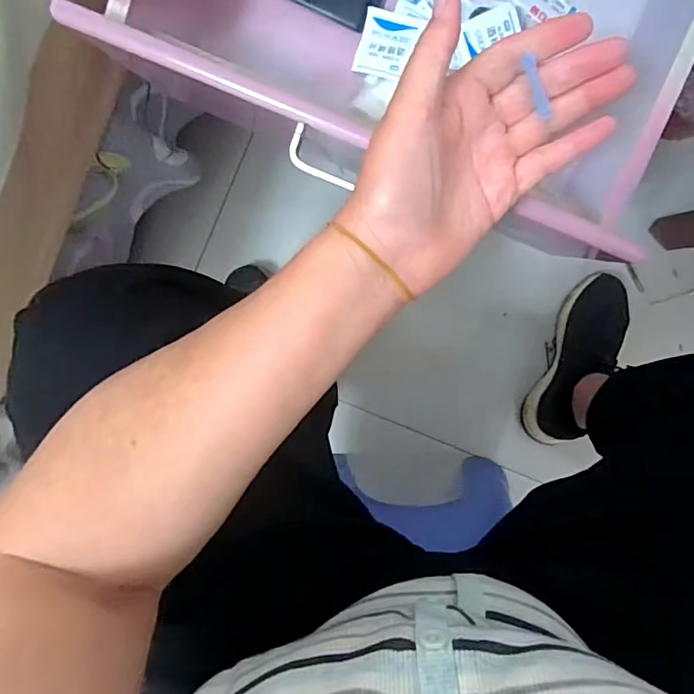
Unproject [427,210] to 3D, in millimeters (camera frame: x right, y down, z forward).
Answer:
(37, -61, 216)

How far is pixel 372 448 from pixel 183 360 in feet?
1.71

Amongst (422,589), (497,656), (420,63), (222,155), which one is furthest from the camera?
(222,155)

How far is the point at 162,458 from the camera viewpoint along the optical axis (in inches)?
9.08

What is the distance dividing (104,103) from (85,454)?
1.022 feet

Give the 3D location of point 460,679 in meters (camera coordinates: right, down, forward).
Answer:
(0.048, 0.136, 0.215)

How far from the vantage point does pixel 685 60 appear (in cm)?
28.5

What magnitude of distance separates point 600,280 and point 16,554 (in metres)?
0.68

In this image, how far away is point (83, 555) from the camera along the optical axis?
0.23m

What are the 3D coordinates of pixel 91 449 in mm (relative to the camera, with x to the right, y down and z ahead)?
(-110, 43, 233)

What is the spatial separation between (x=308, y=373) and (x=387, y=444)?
51.8cm

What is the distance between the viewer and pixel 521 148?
0.24 metres

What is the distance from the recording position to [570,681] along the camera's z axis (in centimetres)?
20.7

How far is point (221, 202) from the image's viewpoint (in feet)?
2.29

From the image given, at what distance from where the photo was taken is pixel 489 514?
594 mm

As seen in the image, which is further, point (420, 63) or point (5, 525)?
point (5, 525)

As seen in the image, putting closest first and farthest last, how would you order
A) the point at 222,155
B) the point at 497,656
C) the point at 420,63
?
the point at 420,63, the point at 497,656, the point at 222,155

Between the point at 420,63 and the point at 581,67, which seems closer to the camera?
the point at 420,63

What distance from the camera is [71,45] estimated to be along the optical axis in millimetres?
351

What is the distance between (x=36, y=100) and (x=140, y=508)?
290mm

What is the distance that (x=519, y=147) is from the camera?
24.3 cm

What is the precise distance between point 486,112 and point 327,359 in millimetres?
142

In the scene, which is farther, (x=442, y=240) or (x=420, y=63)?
(x=442, y=240)
